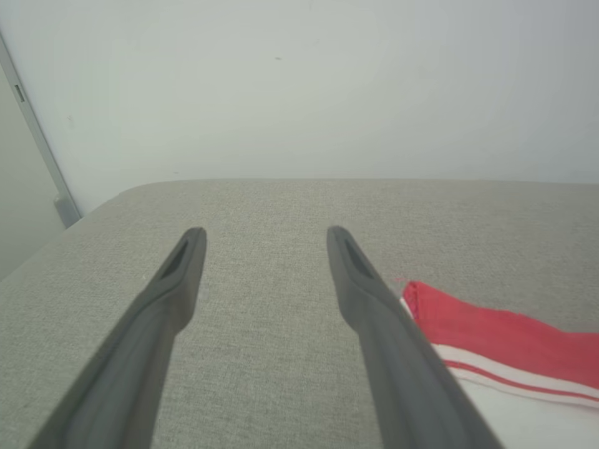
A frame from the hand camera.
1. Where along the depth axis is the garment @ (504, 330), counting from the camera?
It's roughly 22 centimetres from the lens.
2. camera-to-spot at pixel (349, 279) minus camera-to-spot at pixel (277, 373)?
My estimate is -13 centimetres.
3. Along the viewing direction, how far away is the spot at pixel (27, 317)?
Approximately 26 centimetres.
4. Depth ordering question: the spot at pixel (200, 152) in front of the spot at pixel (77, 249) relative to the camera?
no
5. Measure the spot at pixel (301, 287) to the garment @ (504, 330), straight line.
Looks like 15 centimetres.
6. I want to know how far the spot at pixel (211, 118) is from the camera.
I'd estimate 64 centimetres.
